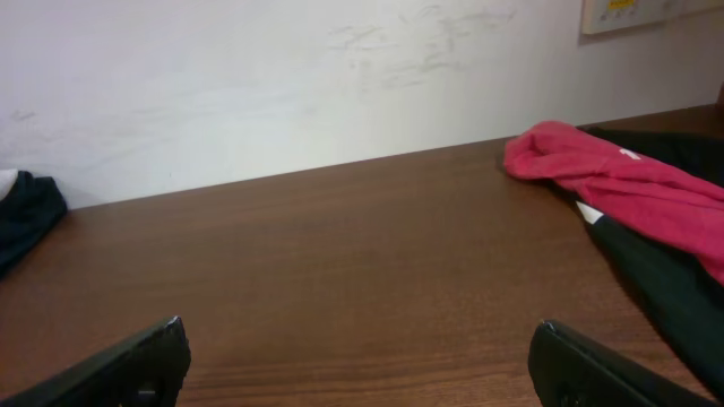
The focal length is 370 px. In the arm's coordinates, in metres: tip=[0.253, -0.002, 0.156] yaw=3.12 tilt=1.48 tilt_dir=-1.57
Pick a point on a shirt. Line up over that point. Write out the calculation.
Shirt: at (611, 180)
Where the gripper would land: below the image
Offset right in the image ≈ 0.241 m
Offset up in the image ≈ 0.278 m
Image right, in the arm's axes = (cos(yaw), sin(yaw)) = (cos(3.12), sin(3.12)) = (-1.000, 0.022)
Image up, in the arm's axes = (-sin(yaw), cos(yaw)) = (-0.022, -1.000)
Move = offset right × image right + offset up × image up = 0.241 × (-1.000, 0.022) + 0.278 × (-0.022, -1.000) = (-0.247, -0.273) m
New position = tip + move = (0.253, -0.002) + (-0.247, -0.273) = (0.006, -0.275) m
Distance to move = √((-0.247)² + (-0.273)²) = 0.368 m
Lined up to begin with (within 0.02 m)? 0.368 ≥ 0.02, so no
